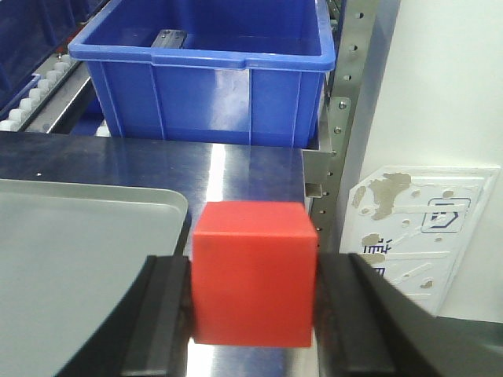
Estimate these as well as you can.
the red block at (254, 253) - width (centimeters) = 3.2
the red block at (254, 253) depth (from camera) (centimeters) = 10.2
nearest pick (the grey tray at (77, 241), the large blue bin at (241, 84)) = grey tray
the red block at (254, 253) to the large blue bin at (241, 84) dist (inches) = 17.5
